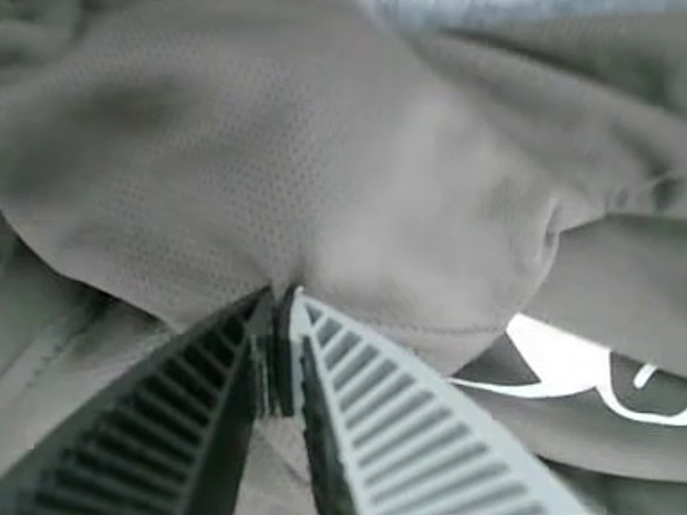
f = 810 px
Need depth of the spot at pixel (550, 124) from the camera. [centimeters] Roughly 16.5 centimeters from the viewpoint.
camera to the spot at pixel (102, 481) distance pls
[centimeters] Somewhere near 8.9 centimeters.
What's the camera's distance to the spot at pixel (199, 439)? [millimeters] Roughly 100 millimeters.
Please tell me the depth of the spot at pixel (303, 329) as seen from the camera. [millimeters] 123 millimeters, roughly.
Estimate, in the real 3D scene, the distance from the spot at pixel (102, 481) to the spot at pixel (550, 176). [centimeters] Close to 10.7 centimeters.
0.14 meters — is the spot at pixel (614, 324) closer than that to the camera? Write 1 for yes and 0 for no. 0
